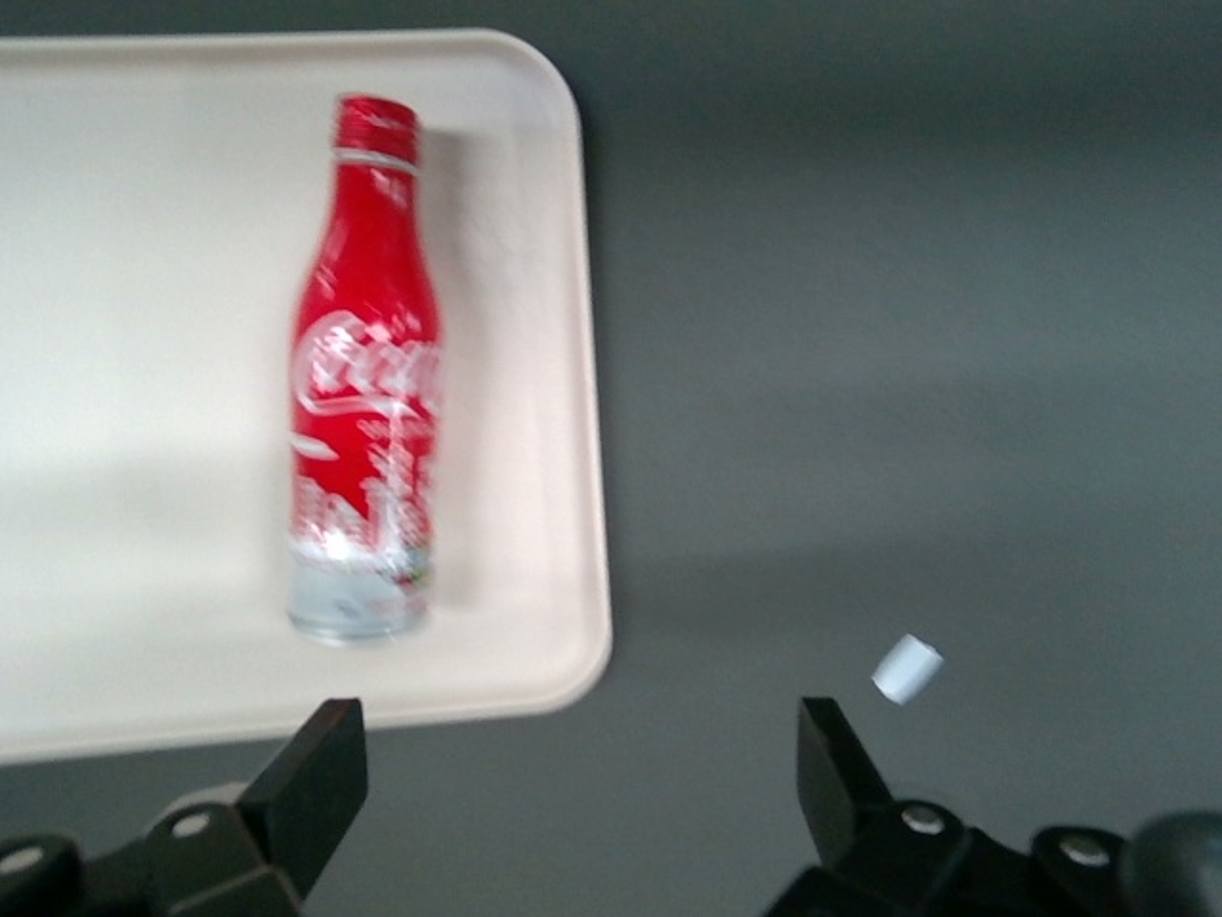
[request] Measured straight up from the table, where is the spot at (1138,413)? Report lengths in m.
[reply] 0.000 m
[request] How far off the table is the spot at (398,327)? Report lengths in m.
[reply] 0.043 m
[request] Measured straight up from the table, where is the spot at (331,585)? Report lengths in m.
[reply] 0.046 m
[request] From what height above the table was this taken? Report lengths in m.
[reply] 0.306 m
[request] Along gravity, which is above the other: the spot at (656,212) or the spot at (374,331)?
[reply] the spot at (374,331)
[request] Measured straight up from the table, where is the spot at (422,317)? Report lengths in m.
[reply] 0.035 m
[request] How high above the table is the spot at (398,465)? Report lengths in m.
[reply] 0.043 m
